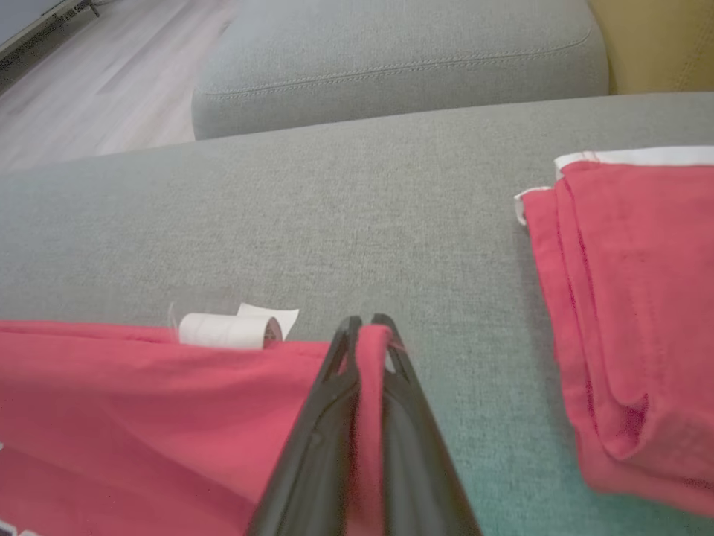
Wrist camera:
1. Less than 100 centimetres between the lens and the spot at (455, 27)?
Yes
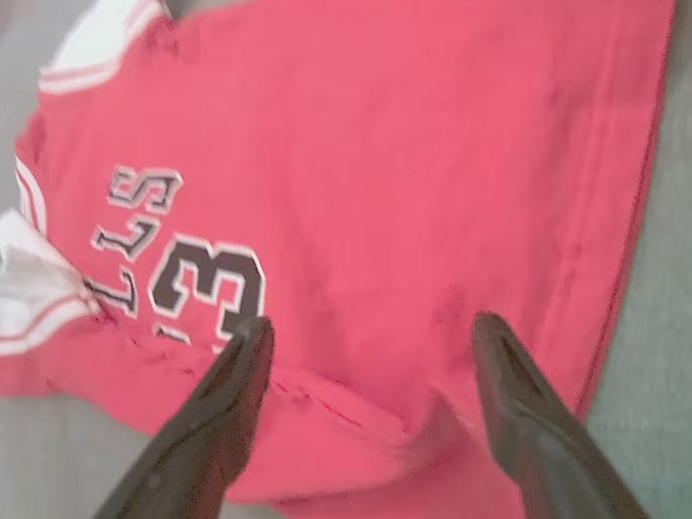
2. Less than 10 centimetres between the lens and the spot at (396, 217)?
No
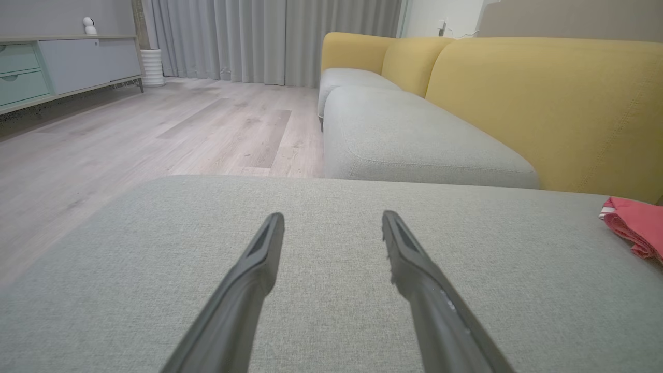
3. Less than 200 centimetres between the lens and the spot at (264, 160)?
Yes
